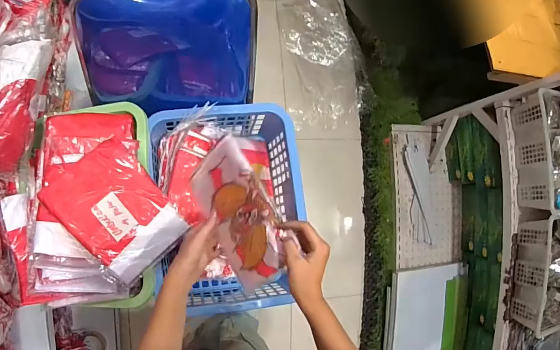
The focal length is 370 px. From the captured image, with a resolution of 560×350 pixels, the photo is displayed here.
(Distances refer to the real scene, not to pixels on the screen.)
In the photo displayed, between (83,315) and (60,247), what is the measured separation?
640 millimetres

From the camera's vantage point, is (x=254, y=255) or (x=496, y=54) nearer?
(x=254, y=255)

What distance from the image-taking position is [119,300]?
63.9 centimetres

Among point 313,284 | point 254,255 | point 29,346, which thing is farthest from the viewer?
point 29,346

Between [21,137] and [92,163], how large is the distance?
0.501 feet

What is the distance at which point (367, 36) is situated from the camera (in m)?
1.37

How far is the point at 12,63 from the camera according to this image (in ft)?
1.70

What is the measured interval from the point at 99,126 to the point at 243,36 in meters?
0.33

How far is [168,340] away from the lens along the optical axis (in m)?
0.45

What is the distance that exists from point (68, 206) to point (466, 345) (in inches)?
56.84

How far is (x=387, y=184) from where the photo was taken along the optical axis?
137.4 cm

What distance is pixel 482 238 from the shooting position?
126.4 cm

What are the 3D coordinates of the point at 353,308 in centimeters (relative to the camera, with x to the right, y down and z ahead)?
(30.0, 51.5, 137.2)

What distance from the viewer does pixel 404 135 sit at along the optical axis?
54.29 inches

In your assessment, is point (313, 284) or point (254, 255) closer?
point (313, 284)

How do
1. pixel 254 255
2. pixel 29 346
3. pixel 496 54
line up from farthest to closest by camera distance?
pixel 496 54 → pixel 29 346 → pixel 254 255

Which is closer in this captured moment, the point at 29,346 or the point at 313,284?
the point at 313,284

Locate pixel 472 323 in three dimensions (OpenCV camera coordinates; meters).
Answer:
(0.786, 0.568, 1.242)

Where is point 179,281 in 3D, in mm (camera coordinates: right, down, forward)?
(-144, 157, 516)

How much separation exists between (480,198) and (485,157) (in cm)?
17.2

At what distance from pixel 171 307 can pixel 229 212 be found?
0.602 feet

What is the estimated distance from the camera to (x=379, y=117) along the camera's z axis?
1396mm

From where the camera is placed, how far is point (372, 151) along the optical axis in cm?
141.0
